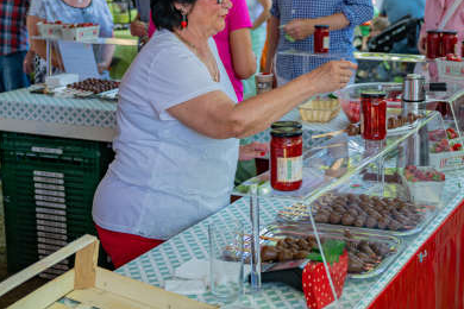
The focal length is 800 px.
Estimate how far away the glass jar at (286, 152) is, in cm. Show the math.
Edges: (286, 121), (286, 191)
Real span ≈ 20.0 cm
Apparent span = 191 - 121 = 70 px
Distance = focal length × real span / apparent span = 800 × 20.0 / 70 = 228.6 cm
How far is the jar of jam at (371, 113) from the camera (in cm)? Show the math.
Edges: (373, 91), (373, 141)
Real span ≈ 18.0 cm
Apparent span = 141 - 91 = 50 px
Distance = focal length × real span / apparent span = 800 × 18.0 / 50 = 288.0 cm
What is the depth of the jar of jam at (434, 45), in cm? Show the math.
Edges: (433, 30), (433, 59)
Real span ≈ 15.1 cm
Apparent span = 59 - 30 = 29 px
Distance = focal length × real span / apparent span = 800 × 15.1 / 29 = 416.6 cm
